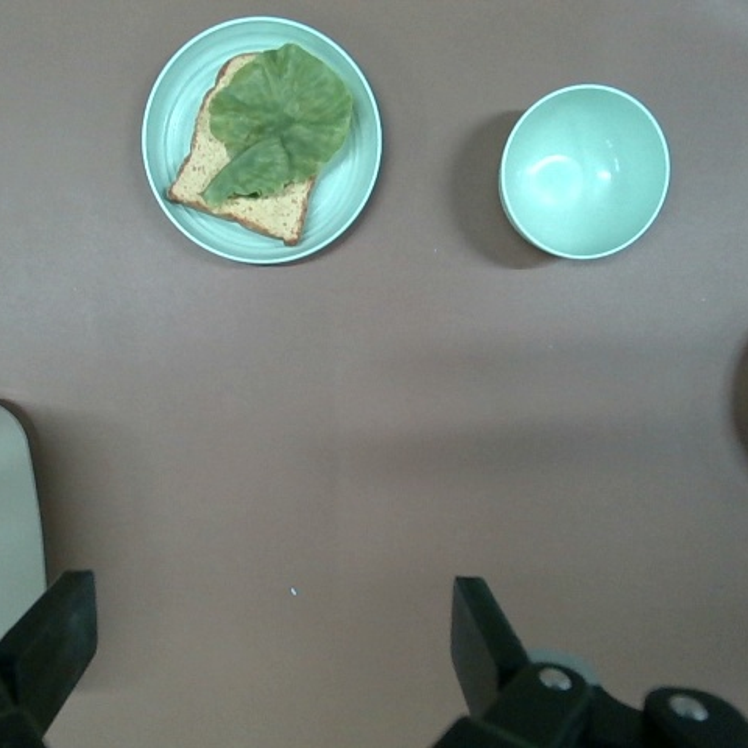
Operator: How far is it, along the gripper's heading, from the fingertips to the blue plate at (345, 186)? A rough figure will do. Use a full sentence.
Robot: The fingertips would come level with the blue plate at (345, 186) after a forward move of 14 inches.
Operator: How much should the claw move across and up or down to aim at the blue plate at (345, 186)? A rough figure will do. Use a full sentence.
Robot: Relative to where the gripper currently aims, the blue plate at (345, 186) lies 1 inch right and 8 inches up.
